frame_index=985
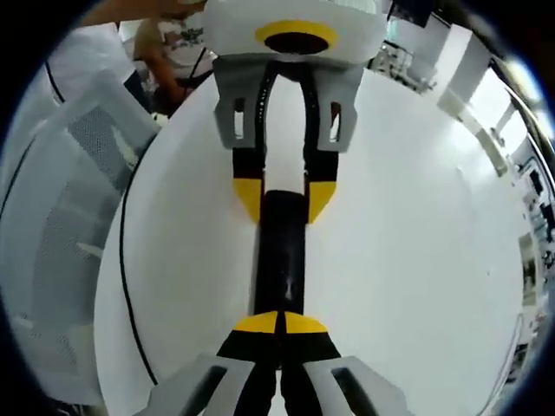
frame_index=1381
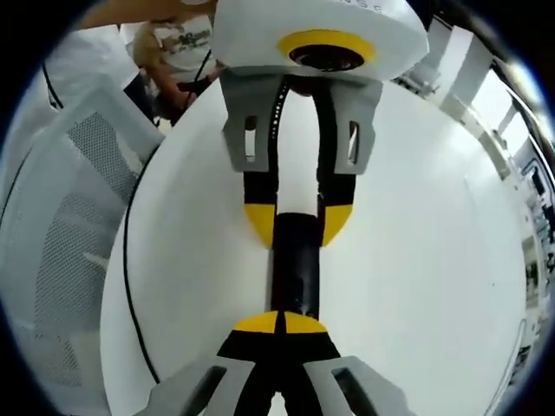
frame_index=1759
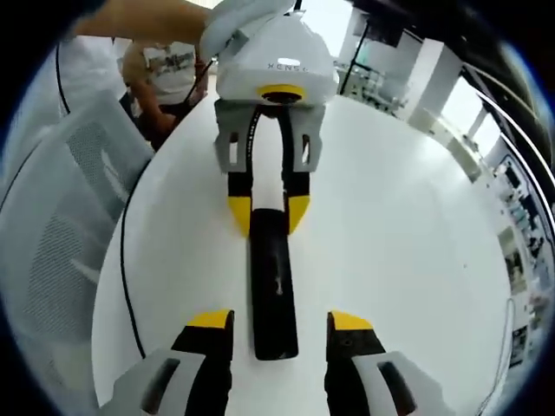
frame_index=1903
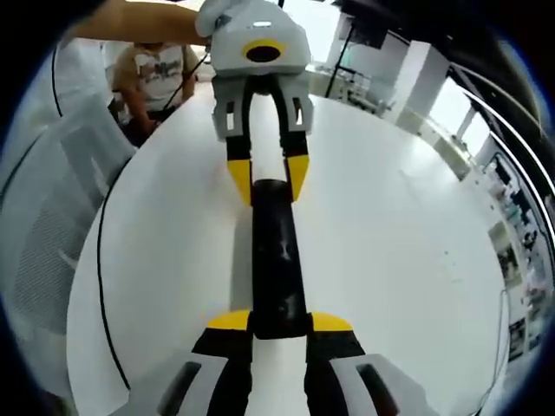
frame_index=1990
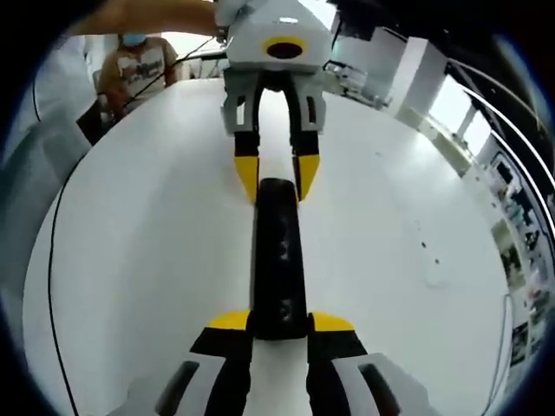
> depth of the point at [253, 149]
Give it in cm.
14.6 cm.
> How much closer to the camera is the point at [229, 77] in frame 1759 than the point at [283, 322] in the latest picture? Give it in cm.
3.5 cm.
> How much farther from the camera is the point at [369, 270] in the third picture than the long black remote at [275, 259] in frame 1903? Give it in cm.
7.1 cm.
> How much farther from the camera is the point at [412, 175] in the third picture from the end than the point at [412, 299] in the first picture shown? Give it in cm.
19.9 cm.
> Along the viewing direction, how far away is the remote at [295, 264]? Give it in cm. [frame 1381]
13.9 cm.
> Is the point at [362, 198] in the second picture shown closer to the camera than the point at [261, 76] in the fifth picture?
No.
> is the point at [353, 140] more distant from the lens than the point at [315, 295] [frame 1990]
Yes.
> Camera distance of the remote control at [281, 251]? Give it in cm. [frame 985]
13.7 cm.
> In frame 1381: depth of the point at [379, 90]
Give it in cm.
7.1 cm.
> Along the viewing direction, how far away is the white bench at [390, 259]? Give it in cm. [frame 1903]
21.8 cm.
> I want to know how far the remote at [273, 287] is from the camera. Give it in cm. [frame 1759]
15.5 cm.
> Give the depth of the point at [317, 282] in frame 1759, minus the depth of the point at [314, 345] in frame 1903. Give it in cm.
11.4 cm.
